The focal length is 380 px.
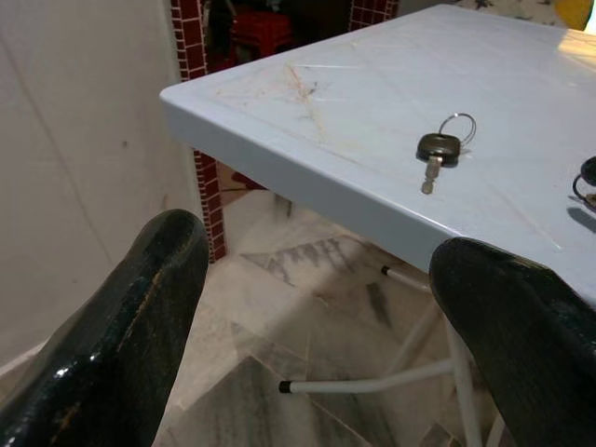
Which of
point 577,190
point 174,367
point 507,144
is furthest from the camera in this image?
point 507,144

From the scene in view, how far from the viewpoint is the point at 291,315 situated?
3.369ft

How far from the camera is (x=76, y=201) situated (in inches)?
30.32

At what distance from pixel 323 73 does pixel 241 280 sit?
2.528 ft

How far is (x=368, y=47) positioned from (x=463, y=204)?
0.39 metres

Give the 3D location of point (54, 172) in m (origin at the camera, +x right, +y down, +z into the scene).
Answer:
(-0.467, -0.090, 0.714)

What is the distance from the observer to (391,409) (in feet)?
2.80

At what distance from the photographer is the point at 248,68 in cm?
46.0

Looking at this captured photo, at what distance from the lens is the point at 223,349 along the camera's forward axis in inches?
37.17

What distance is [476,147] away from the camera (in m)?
0.33

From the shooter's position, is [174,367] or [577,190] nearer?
[174,367]

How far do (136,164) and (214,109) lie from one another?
550 millimetres

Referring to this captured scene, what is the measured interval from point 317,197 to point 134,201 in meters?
0.69

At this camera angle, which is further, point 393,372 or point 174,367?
point 393,372

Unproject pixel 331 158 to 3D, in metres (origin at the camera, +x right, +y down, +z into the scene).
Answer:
(0.024, -0.049, 0.303)

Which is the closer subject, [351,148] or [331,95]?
[351,148]

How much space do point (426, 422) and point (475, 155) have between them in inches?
28.76

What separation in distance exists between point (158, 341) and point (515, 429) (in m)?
0.07

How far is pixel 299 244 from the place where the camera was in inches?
48.90

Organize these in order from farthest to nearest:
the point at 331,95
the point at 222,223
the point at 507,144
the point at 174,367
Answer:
1. the point at 222,223
2. the point at 331,95
3. the point at 507,144
4. the point at 174,367

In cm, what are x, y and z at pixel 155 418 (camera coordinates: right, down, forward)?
(-2.7, 3.7, 7.1)

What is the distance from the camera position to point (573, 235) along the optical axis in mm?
244

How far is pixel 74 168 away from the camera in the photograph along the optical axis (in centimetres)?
74.1
